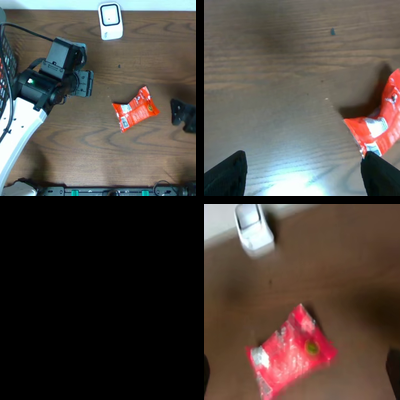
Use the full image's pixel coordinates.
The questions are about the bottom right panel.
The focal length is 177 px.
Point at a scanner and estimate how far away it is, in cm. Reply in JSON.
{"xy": [252, 228], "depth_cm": 46.8}
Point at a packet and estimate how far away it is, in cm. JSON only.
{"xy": [292, 347], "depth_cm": 30.6}
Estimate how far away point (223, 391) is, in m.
0.378
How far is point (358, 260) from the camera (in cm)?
37.0
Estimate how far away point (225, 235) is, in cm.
62.0
